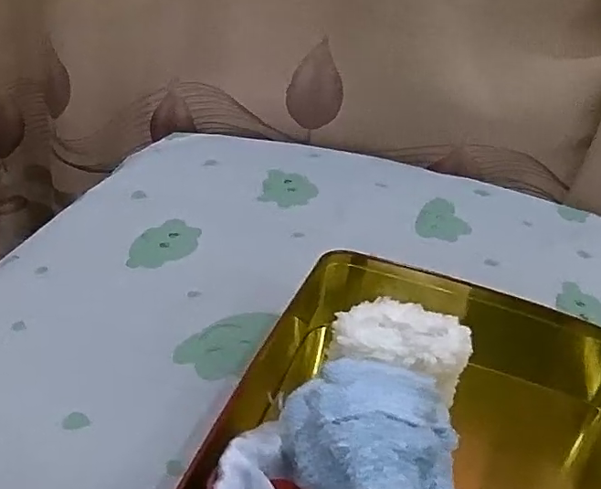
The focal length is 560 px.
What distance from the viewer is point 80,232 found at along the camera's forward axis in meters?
0.372

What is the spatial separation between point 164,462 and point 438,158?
0.387 meters

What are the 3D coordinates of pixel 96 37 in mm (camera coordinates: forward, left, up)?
(491, 184, 207)

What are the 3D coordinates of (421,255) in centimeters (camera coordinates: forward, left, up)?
(38.3, -8.3, -0.5)

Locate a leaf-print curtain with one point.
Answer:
(338,30)

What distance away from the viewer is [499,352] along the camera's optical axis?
27.3cm

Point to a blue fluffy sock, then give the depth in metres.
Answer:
(384, 469), 0.140 metres

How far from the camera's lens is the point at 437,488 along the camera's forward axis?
160 millimetres

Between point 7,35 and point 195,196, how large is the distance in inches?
13.09

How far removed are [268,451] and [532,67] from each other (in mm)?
405

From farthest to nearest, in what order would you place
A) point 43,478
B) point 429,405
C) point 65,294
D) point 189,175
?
1. point 189,175
2. point 65,294
3. point 43,478
4. point 429,405

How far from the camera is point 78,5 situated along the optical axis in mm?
465

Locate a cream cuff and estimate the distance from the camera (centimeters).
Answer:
(402, 336), 21.9 centimeters

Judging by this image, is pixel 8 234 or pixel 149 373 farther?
pixel 8 234

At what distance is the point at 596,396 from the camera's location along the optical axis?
0.854ft

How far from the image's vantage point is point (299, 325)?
0.243 m

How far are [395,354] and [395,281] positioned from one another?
0.213 ft

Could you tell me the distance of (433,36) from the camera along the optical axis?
44.4 centimetres

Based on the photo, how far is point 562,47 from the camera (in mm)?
418

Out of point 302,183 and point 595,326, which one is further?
point 302,183
